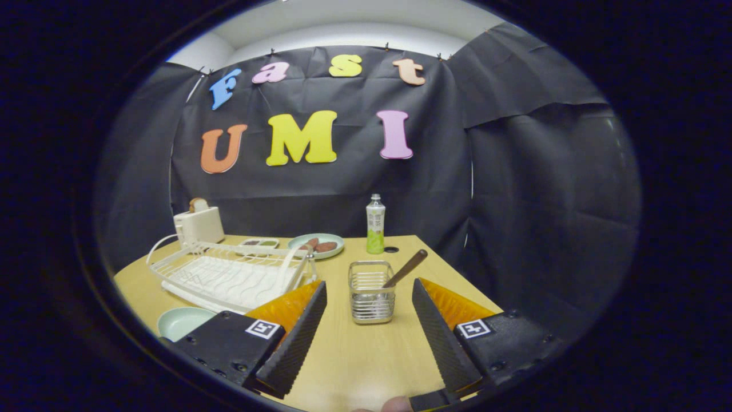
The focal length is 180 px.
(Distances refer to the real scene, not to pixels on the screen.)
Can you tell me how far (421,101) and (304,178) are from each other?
0.757m

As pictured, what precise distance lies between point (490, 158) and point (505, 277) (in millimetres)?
650

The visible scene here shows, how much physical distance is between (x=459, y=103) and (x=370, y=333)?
3.954 feet

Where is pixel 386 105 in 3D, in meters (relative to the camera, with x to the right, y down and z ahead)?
(0.077, -0.616, 0.788)

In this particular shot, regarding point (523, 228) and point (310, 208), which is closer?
point (523, 228)

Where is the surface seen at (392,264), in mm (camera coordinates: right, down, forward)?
(58, 172, 492)

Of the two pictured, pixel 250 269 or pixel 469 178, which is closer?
pixel 250 269

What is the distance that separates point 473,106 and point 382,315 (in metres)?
1.096

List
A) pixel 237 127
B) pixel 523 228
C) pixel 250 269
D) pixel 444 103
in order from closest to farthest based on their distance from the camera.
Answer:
pixel 250 269, pixel 523 228, pixel 237 127, pixel 444 103

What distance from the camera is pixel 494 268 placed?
702 mm

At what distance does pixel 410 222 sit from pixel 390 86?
84.9 cm

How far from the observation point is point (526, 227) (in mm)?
541

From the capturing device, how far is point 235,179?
0.726 m

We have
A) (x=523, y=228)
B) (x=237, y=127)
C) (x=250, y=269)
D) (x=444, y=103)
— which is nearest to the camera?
(x=250, y=269)

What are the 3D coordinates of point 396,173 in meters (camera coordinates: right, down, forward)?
(0.119, -0.203, 0.845)

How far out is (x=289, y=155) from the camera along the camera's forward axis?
2.493 feet

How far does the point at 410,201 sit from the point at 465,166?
0.375 m

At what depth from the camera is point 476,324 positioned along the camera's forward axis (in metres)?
0.064

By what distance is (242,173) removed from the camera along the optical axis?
2.392ft

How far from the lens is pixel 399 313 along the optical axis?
28.0cm

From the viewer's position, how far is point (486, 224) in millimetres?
779

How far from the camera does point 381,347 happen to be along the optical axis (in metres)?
0.190
